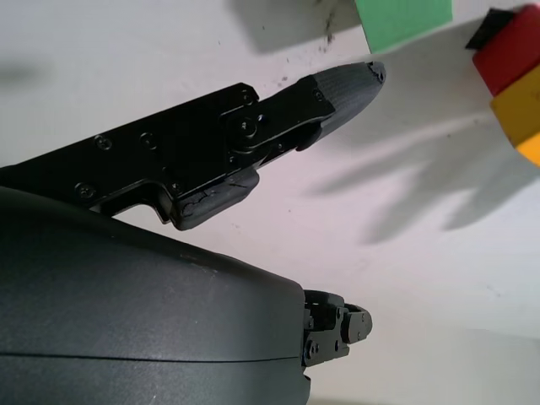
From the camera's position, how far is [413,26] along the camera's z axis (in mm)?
201

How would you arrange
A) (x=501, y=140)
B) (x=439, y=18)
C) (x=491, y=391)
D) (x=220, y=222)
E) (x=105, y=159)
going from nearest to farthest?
(x=105, y=159), (x=439, y=18), (x=501, y=140), (x=220, y=222), (x=491, y=391)

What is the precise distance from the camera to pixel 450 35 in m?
0.25

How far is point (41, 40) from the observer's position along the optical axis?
27.6 cm

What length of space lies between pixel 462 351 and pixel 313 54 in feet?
2.51

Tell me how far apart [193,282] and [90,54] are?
29.8 centimetres

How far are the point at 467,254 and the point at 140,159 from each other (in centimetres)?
54.0

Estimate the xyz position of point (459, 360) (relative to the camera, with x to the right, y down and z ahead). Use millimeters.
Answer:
(407, 351, 732)

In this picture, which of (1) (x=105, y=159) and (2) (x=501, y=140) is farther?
(2) (x=501, y=140)

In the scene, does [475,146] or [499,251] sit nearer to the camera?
[475,146]

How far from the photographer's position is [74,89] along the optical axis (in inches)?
12.37

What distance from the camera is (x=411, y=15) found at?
7.74 inches

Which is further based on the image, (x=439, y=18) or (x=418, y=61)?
(x=418, y=61)

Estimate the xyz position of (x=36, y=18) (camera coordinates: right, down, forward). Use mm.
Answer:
(-191, -147, 262)

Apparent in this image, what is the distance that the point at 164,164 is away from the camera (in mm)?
80

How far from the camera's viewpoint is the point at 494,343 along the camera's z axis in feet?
2.56

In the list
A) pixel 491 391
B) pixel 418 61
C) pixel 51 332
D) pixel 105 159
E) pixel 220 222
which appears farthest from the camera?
pixel 491 391

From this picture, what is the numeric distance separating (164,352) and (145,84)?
0.30 m

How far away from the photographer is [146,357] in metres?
0.06

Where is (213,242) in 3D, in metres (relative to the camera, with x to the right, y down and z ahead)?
(-0.099, 0.060, 0.514)

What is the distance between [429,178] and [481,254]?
0.21 meters

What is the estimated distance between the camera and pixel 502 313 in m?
0.69

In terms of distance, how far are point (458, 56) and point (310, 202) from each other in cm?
22.1
